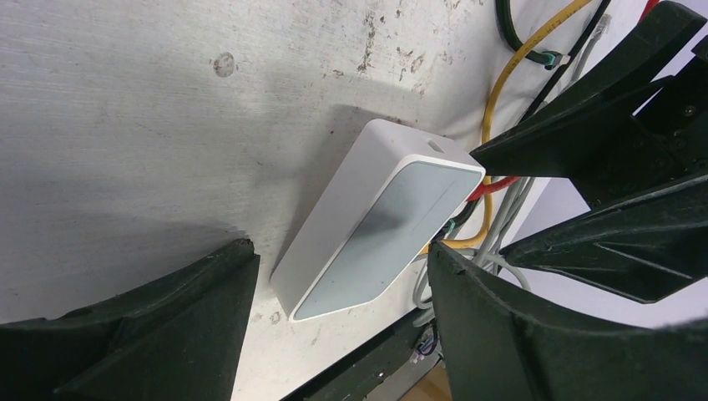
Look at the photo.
[INFO] measured distance the surface at (473, 363) to the surface at (457, 255): 38 mm
[INFO] the surface at (457, 255) distance from lens: 120 mm
[INFO] camera-to-surface at (78, 53) distance: 77 mm
[INFO] more remote of the surface at (369, 160) and the surface at (473, 363): the surface at (369, 160)
[INFO] viewer distance to the surface at (290, 118): 132 mm
[INFO] foreground pick, the surface at (237, 282) vs the surface at (639, 70): the surface at (237, 282)
